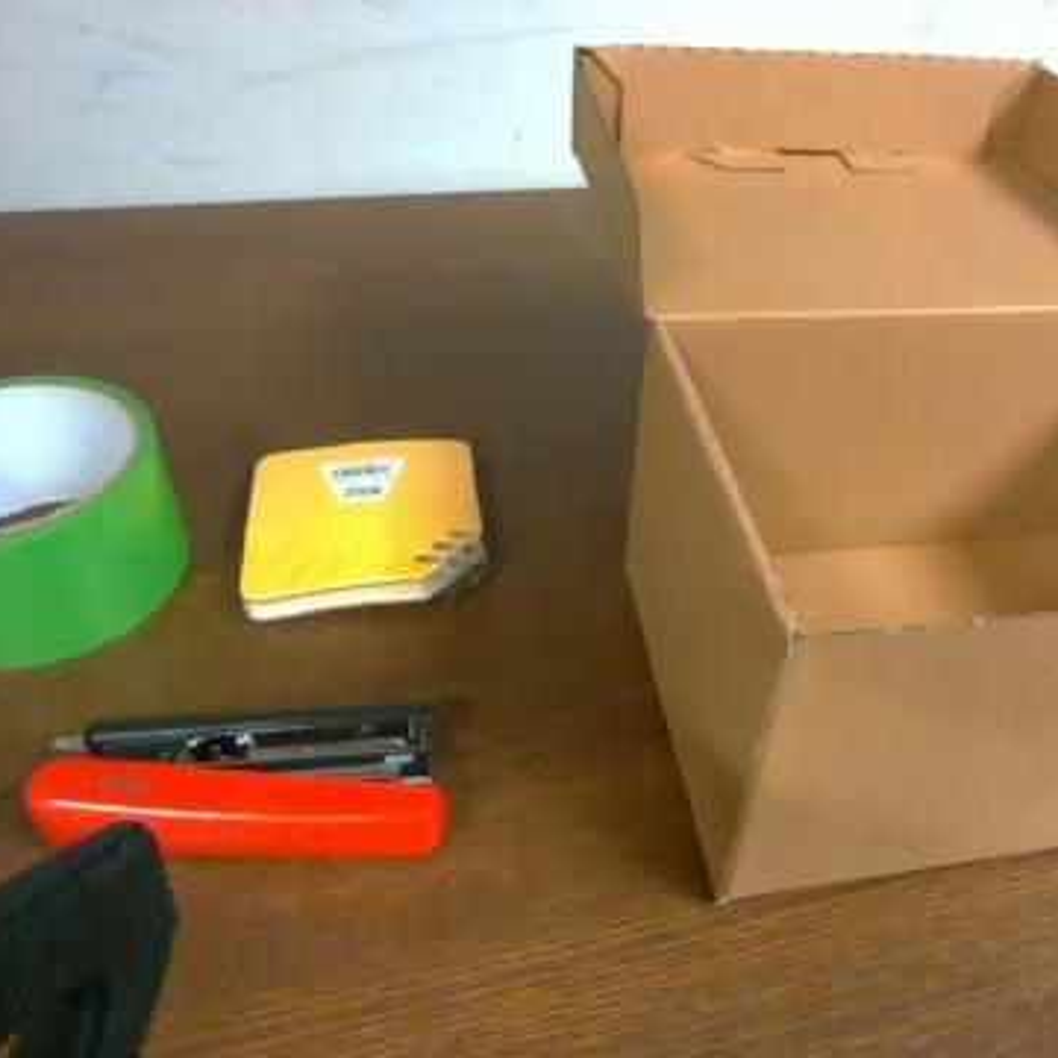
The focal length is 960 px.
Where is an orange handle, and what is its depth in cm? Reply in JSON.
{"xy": [221, 812], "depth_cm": 23.8}
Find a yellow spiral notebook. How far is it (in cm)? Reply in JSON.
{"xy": [365, 509], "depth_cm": 33.4}
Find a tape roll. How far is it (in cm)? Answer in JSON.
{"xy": [1, 501], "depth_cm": 33.6}
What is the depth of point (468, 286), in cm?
49.6
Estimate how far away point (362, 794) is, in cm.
24.5
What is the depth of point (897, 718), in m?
0.208
